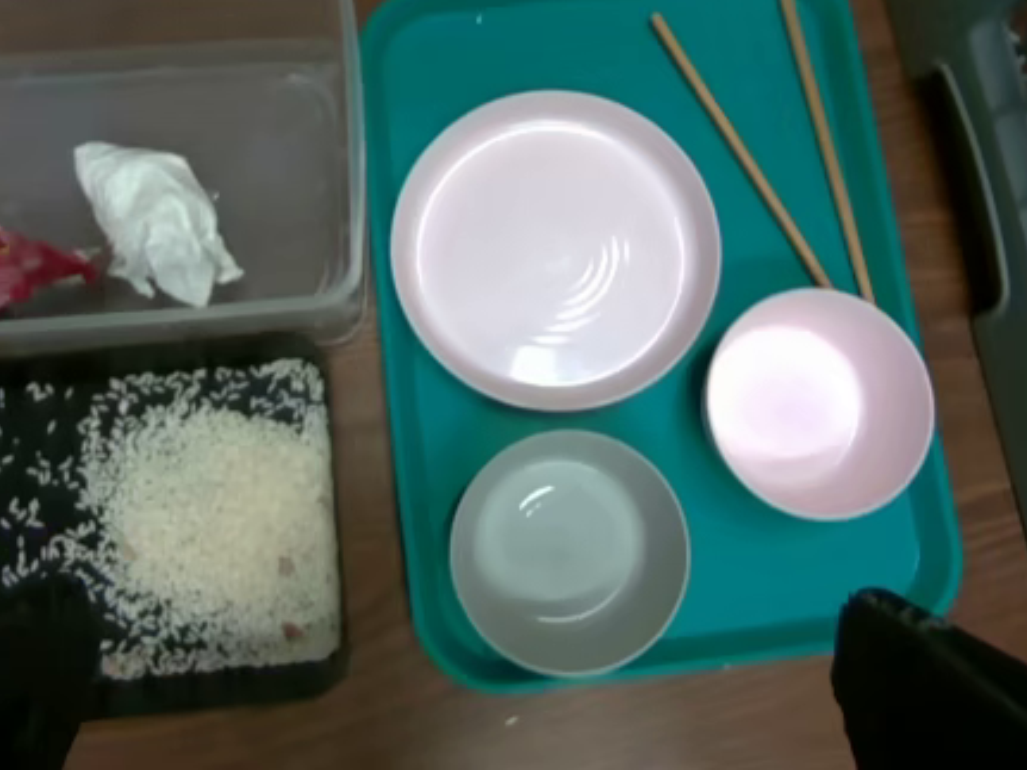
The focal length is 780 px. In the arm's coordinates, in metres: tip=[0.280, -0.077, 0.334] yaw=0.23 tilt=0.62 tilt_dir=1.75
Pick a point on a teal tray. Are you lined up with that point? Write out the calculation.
Teal tray: pixel (480, 39)
Going straight down, the gripper lands at: (444, 503)
Offset right in the picture ≈ 0.018 m
Offset up in the picture ≈ 0.279 m
Picture right, in the arm's axes = (cos(yaw), sin(yaw)) = (cos(0.23), sin(0.23)) = (0.974, 0.228)
Picture up, in the arm's axes = (-sin(yaw), cos(yaw)) = (-0.228, 0.974)
Move = offset right × picture right + offset up × picture up = 0.018 × (0.974, 0.228) + 0.279 × (-0.228, 0.974) = (-0.046, 0.276) m
Target = tip + move = (0.280, -0.077) + (-0.046, 0.276) = (0.234, 0.199) m
Length of the move = √((-0.046)² + 0.276²) = 0.280 m
Lined up (within 0.02 m)? 0.280 ≥ 0.02, so no
